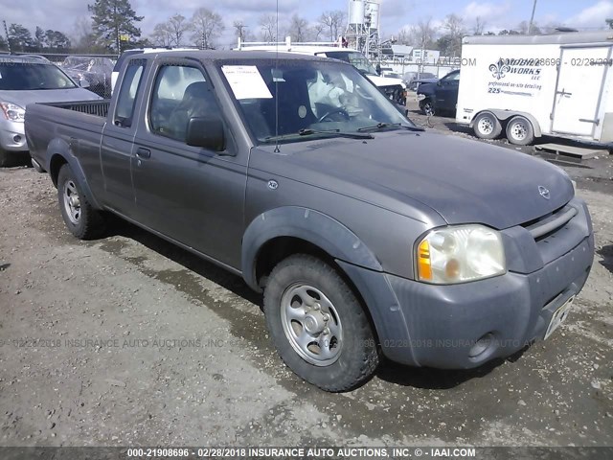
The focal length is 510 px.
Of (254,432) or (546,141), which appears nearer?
(254,432)

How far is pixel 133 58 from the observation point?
4.43 meters

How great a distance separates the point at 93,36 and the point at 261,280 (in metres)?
62.8

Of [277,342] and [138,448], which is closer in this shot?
[138,448]

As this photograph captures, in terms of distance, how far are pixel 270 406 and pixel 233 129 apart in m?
1.72

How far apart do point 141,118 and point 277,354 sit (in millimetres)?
2191

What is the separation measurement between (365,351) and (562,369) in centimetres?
144

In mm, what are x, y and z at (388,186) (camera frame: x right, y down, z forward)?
(423, -225, 2650)

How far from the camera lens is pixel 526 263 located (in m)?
2.54

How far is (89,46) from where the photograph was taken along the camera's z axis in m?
55.7

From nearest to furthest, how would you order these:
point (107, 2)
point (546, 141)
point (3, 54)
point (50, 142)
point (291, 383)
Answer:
point (291, 383), point (50, 142), point (3, 54), point (546, 141), point (107, 2)

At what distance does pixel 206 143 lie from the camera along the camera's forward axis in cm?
327

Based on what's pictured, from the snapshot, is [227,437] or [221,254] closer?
[227,437]

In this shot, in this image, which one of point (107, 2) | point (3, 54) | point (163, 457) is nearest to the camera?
point (163, 457)

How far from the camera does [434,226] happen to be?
2.40m

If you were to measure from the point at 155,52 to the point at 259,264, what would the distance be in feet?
7.16

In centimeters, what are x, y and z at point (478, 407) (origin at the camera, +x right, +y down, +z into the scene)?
(98, 102, 294)

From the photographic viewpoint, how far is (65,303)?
4160 mm

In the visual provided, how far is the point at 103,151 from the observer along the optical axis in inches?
179

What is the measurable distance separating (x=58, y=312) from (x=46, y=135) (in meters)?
2.40

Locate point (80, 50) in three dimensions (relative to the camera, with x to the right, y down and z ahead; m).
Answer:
(-22.91, -18.24, 52.12)

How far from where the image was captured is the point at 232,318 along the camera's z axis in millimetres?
3930

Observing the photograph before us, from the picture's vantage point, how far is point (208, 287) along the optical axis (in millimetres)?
4449
